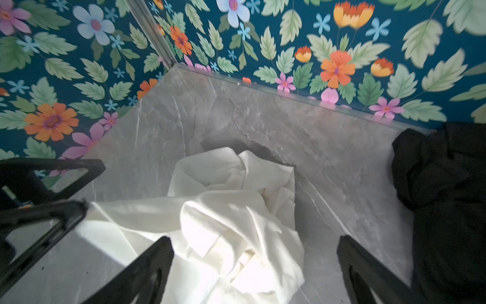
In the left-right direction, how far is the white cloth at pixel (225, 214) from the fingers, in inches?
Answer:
1 inch left.
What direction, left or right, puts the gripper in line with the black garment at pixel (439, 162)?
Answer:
Right.
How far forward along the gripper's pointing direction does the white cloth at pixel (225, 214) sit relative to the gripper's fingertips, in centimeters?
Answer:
About 7 centimeters.
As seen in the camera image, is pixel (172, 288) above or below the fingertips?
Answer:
Pixel (172, 288) appears below the fingertips in the camera image.
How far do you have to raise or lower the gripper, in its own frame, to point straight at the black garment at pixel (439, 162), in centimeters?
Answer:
Go 6 centimeters down.
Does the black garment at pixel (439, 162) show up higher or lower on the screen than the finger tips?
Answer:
In the image, the black garment at pixel (439, 162) appears higher than the finger tips.
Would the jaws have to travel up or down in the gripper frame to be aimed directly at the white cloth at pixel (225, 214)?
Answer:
It's down in the gripper's frame.
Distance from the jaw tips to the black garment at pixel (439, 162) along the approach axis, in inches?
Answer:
About 7 inches.
